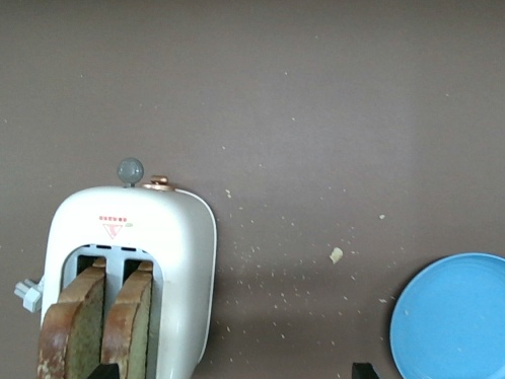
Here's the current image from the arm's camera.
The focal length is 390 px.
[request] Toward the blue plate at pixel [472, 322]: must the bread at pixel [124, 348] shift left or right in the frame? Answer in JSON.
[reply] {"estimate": "right"}
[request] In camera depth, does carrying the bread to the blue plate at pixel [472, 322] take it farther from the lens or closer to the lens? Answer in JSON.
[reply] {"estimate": "farther"}
